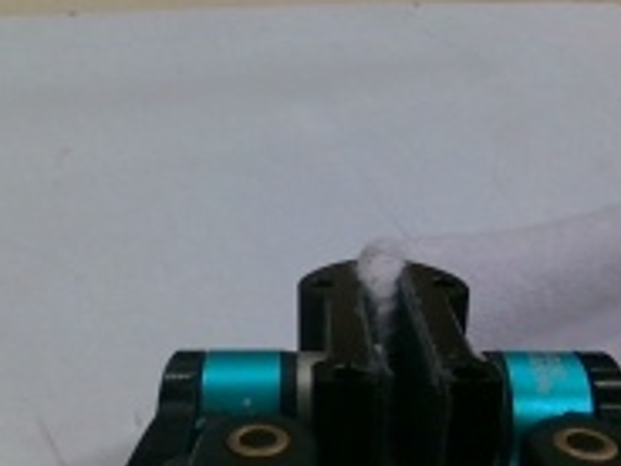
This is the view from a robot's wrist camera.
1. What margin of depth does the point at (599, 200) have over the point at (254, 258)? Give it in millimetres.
87 millimetres.
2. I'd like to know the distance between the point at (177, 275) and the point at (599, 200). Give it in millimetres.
201 millimetres.
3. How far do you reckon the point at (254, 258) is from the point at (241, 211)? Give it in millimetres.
23 millimetres.
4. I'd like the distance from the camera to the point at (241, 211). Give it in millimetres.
260 millimetres.
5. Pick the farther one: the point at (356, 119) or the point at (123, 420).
The point at (356, 119).
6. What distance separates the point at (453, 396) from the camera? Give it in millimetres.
77 millimetres.
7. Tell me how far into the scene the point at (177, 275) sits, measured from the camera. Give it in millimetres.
229 millimetres.
